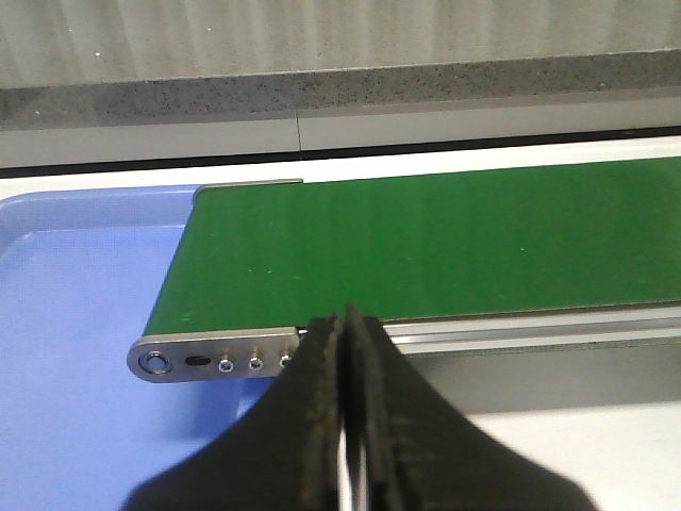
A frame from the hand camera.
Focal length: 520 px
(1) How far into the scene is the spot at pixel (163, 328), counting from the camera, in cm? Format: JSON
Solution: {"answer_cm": 24.8}
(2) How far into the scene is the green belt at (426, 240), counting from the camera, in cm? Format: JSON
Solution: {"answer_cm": 30.1}
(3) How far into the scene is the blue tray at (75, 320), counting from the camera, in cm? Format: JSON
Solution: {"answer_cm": 35.0}
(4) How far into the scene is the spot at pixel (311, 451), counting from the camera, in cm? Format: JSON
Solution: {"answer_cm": 6.3}
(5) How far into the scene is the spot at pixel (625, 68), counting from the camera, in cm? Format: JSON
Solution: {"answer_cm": 50.8}
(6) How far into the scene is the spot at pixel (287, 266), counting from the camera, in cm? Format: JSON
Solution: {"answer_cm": 28.6}
